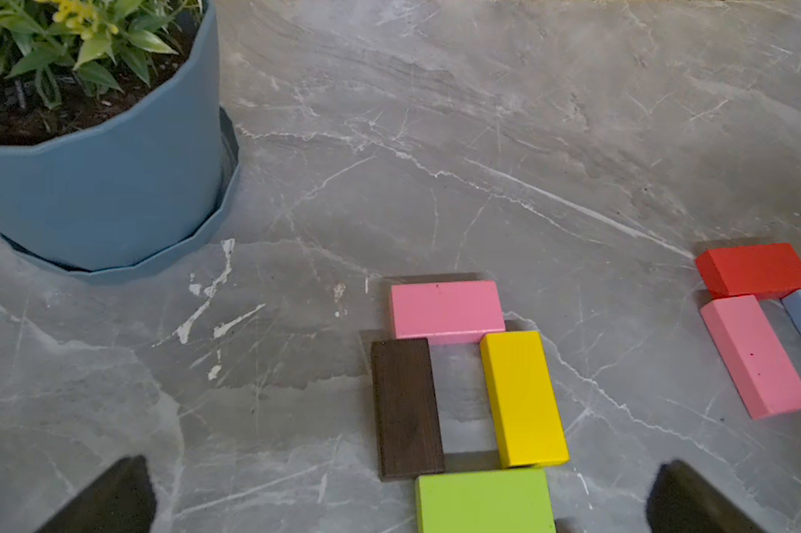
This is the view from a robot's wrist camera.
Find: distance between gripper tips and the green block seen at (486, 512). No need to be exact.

16 cm.

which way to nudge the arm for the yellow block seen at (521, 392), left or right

Right.

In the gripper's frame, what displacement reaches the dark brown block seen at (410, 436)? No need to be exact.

1 cm to the right, then 11 cm down, then 10 cm forward.

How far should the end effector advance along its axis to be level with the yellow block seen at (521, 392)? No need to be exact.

12 cm.

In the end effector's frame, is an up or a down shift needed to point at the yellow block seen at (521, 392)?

Down.

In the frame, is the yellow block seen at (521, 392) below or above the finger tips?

Above.

